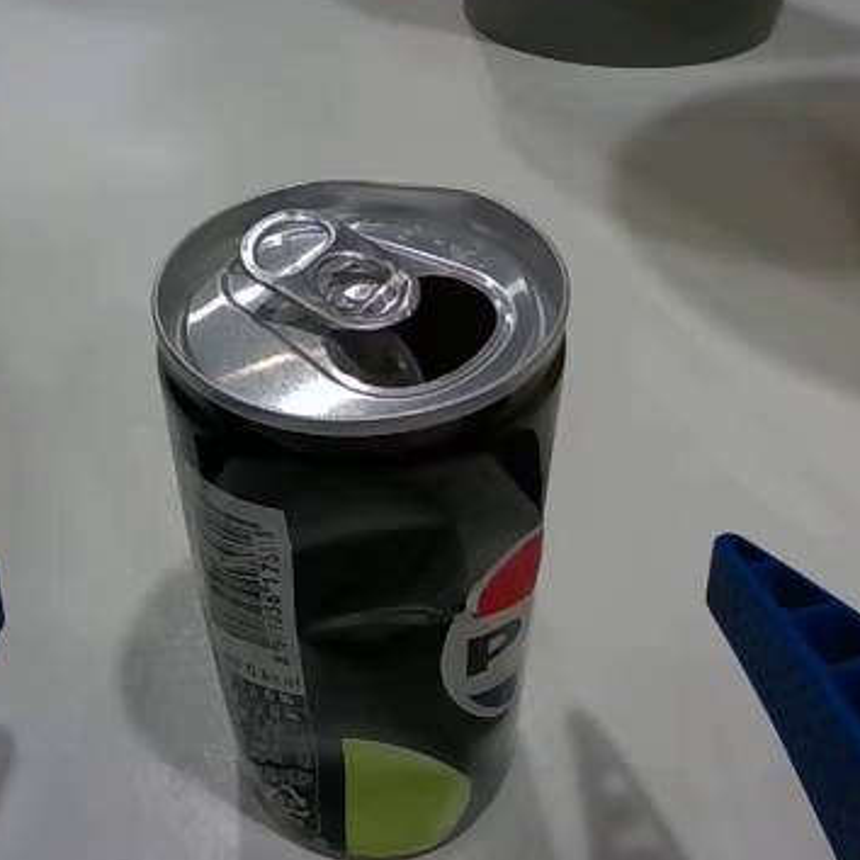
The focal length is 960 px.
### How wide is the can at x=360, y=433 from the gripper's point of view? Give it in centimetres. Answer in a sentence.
The can at x=360, y=433 measures 4.5 cm across.

